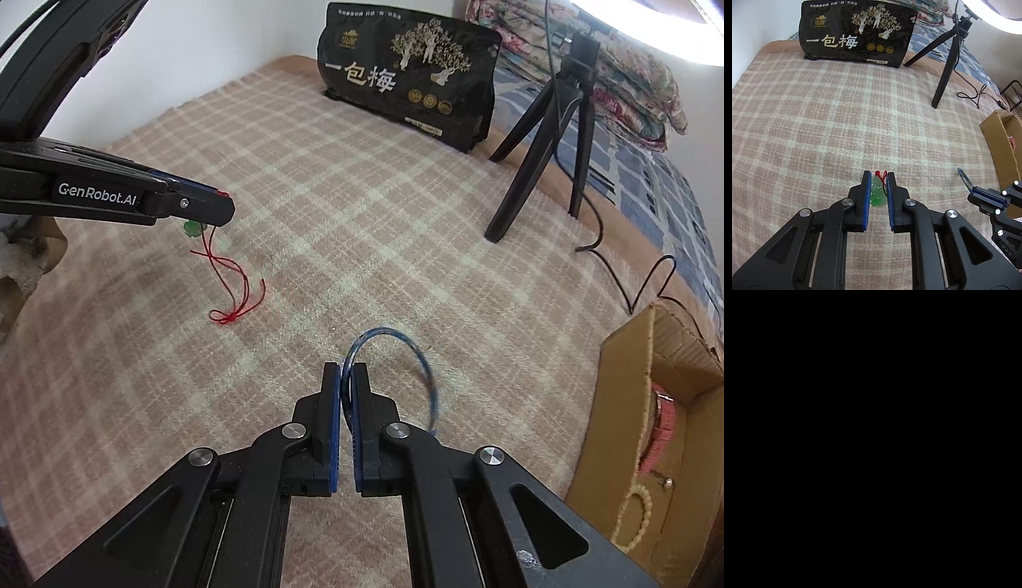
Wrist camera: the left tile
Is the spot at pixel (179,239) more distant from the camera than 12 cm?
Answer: yep
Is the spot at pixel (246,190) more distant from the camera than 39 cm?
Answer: nope
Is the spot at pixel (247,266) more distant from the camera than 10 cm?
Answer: yep
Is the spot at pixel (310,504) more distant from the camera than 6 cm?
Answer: yep
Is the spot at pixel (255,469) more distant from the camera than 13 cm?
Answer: nope
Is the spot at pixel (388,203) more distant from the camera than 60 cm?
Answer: nope
